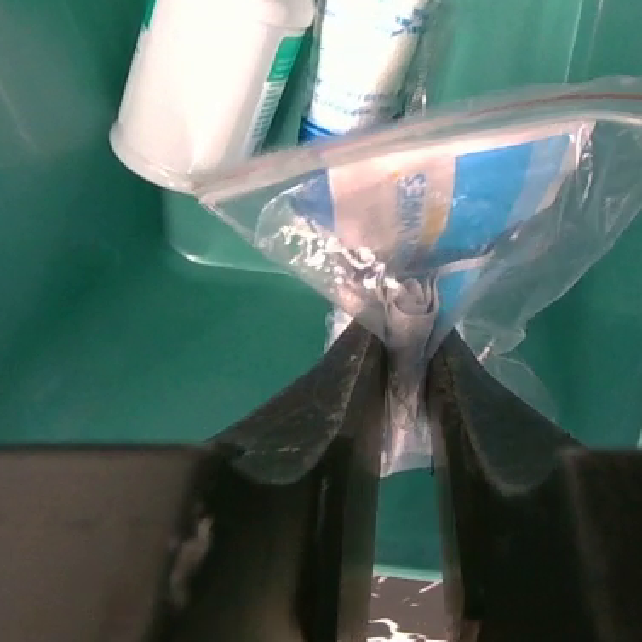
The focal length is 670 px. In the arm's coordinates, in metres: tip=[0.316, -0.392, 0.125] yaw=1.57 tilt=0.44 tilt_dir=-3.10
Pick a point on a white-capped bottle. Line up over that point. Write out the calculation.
White-capped bottle: pixel (230, 9)
Where the gripper would land: (405, 328)
Gap right in the picture ~ -0.049 m
Gap up in the picture ~ 0.062 m
Picture right, in the arm's axes = (cos(yaw), sin(yaw)) = (cos(1.57), sin(1.57)) = (0.001, 1.000)
Picture up, in the arm's axes = (-sin(yaw), cos(yaw)) = (-1.000, 0.001)
Move = gap right * picture right + gap up * picture up = -0.049 * (0.001, 1.000) + 0.062 * (-1.000, 0.001) = (-0.062, -0.049) m
Target = tip + move = (0.316, -0.392) + (-0.062, -0.049) = (0.254, -0.441) m
Distance to move = sqrt((-0.062)**2 + (-0.049)**2) = 0.079 m
Lined up to begin with (within 0.02 m)? 0.079 >= 0.02, so no
